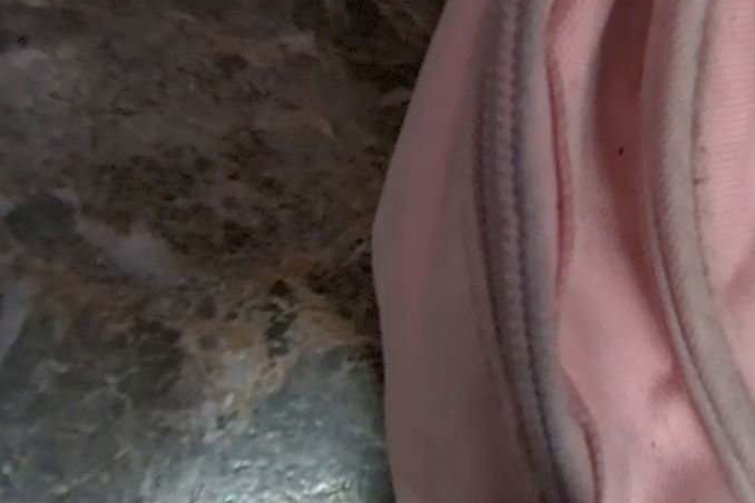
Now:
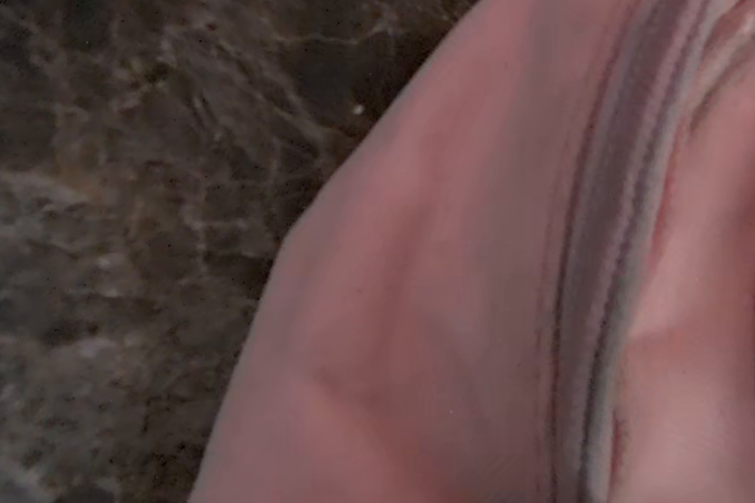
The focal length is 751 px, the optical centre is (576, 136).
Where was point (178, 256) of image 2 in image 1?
out of view
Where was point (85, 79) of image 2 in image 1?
out of view
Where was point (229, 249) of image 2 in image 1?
out of view
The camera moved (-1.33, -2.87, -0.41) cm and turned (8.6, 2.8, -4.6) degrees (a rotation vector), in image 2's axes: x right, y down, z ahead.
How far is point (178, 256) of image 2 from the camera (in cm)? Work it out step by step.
In image 1: out of view, so can't triangulate
Depth by eye ≈ 11.0 cm
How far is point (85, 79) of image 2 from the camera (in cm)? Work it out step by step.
In image 1: out of view, so can't triangulate
Depth by eye ≈ 10.4 cm
